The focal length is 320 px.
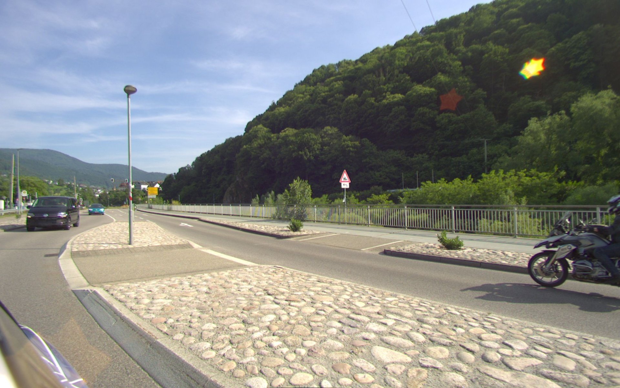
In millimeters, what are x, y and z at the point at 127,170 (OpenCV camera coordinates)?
(-5982, -738, 10834)

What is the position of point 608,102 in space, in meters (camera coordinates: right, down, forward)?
(52.94, -15.25, 56.25)

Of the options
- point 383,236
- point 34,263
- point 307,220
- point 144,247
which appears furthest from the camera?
point 307,220

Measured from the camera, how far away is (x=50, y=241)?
515 inches

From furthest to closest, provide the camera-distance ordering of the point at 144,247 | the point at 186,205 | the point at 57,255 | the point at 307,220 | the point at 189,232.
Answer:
the point at 186,205, the point at 307,220, the point at 189,232, the point at 144,247, the point at 57,255

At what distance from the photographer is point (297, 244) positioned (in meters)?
12.9

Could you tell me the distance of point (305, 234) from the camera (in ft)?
50.5

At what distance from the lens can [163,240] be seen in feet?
40.5

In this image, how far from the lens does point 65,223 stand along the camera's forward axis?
18.8 m

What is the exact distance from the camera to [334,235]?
50.2 ft

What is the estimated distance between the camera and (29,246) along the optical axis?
11.4m

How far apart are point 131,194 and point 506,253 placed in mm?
12036

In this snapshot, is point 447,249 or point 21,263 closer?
point 21,263

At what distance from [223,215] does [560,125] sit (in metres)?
67.5

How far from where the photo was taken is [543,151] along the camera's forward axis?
197 feet

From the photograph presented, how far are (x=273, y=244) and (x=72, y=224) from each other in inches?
585

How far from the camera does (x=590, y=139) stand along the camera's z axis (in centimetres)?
5583

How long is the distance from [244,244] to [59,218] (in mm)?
13298

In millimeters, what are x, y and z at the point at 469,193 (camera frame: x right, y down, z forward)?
(23922, 150, 47000)

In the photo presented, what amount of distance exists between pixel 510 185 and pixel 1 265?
46818mm

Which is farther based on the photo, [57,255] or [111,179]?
[111,179]

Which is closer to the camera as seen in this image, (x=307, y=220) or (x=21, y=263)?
(x=21, y=263)

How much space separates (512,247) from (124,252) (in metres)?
12.4
